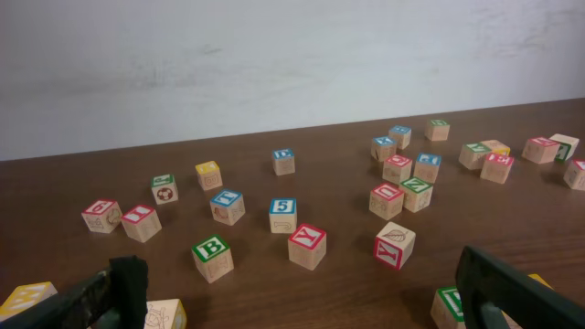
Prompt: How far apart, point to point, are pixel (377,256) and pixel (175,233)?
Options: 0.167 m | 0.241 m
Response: 0.241 m

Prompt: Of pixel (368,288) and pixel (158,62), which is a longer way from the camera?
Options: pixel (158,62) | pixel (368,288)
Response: pixel (158,62)

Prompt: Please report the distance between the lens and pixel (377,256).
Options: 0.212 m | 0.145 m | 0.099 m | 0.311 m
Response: 0.311 m

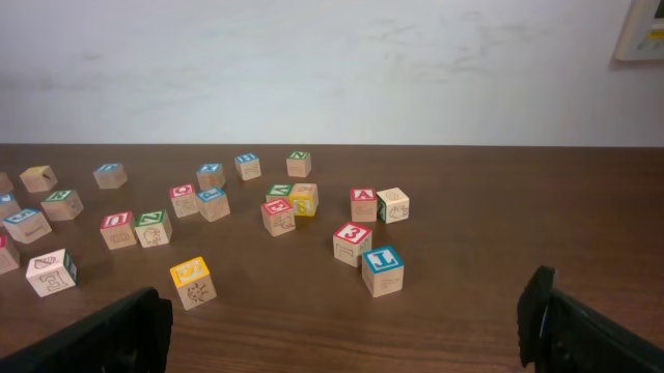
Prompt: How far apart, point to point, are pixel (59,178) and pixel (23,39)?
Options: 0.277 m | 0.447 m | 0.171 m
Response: 0.277 m

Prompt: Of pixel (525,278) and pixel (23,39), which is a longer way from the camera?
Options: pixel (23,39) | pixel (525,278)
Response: pixel (23,39)

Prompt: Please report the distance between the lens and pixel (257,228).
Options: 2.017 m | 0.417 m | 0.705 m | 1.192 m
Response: 0.417 m

